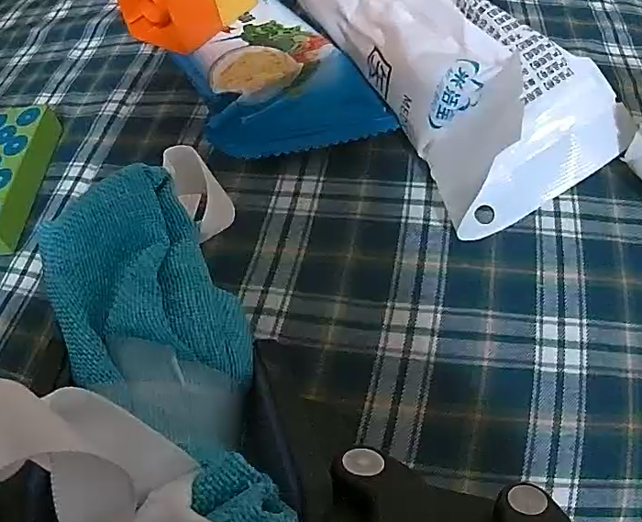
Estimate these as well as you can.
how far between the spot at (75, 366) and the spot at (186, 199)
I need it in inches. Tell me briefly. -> Taking depth into account, the spot at (75, 366) and the spot at (186, 199) are 2 inches apart.
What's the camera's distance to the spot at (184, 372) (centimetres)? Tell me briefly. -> Seen from the camera, the spot at (184, 372) lies at a depth of 10 centimetres.
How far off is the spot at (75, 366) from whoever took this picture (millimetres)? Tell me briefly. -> Relative to the camera, the spot at (75, 366) sits at a depth of 99 millimetres.
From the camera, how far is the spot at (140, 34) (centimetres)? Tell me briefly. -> The range from the camera to the spot at (140, 34) is 18 centimetres.
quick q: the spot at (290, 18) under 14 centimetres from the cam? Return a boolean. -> False
